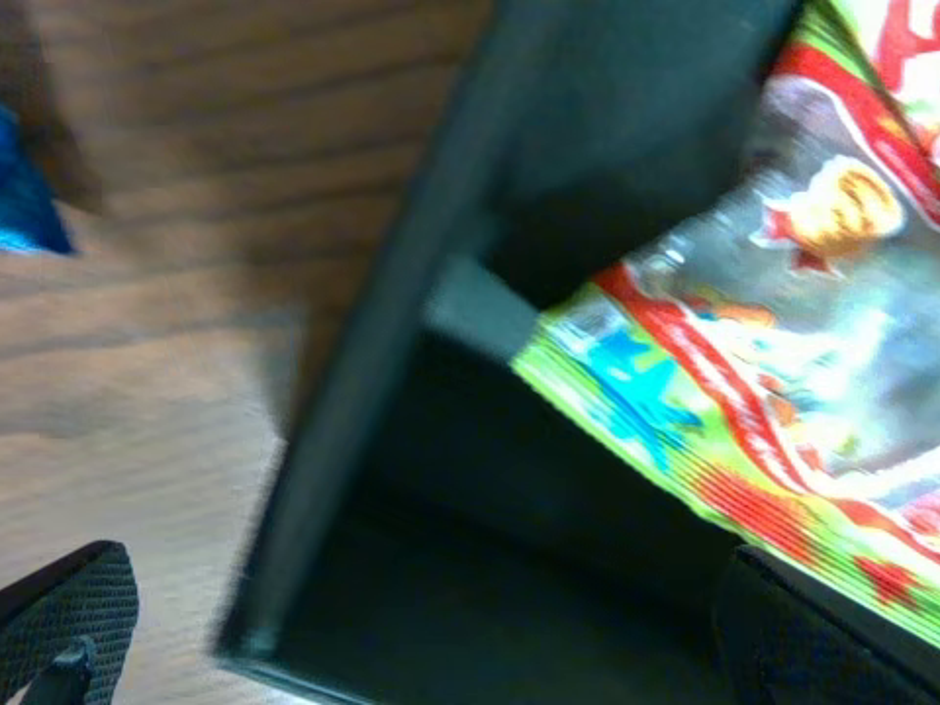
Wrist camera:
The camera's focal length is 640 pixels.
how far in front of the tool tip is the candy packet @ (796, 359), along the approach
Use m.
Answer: 0.062 m
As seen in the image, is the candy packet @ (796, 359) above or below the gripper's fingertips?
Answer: above
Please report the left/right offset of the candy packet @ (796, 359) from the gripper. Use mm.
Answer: 89 mm to the right
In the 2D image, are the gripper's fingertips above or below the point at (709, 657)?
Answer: above
